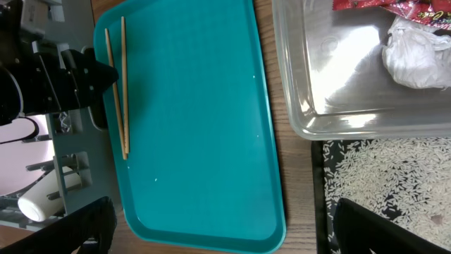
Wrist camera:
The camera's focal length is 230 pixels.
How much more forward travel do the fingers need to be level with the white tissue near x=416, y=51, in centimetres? 14.4 centimetres.
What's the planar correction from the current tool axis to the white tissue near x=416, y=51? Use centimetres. 17.4 centimetres right / 4.7 centimetres up.
